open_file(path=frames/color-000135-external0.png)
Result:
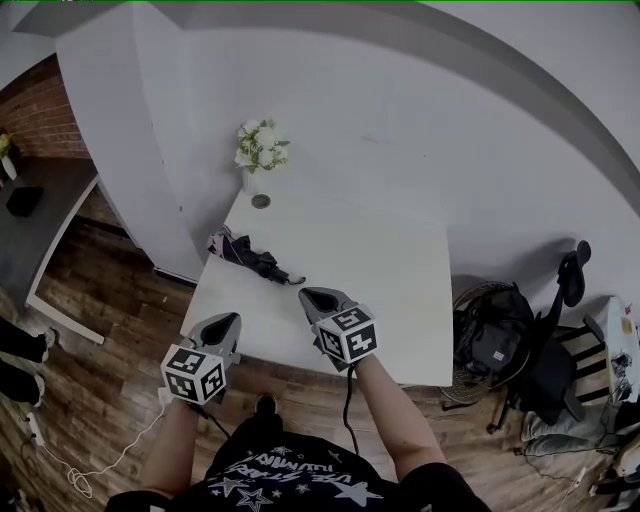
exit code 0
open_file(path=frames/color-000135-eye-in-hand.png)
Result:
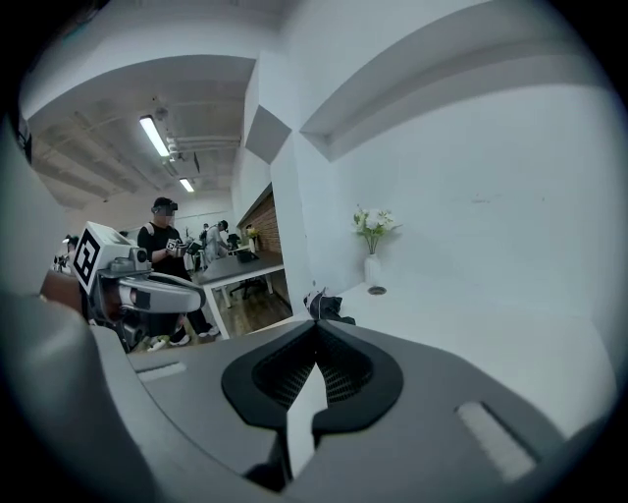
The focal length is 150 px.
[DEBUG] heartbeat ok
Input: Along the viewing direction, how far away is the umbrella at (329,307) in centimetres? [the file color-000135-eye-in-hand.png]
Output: 34.9
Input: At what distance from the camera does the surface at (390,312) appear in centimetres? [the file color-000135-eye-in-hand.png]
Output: 36.7
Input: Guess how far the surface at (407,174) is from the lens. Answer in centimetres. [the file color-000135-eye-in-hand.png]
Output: 40.3
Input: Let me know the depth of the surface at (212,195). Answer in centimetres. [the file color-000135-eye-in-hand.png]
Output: 435.6
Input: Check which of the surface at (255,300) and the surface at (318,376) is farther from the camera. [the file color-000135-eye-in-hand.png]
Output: surface at (255,300)
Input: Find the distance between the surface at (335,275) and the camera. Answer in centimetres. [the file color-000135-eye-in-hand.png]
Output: 76.3
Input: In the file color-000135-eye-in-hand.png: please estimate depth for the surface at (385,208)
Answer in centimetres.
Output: 50.5
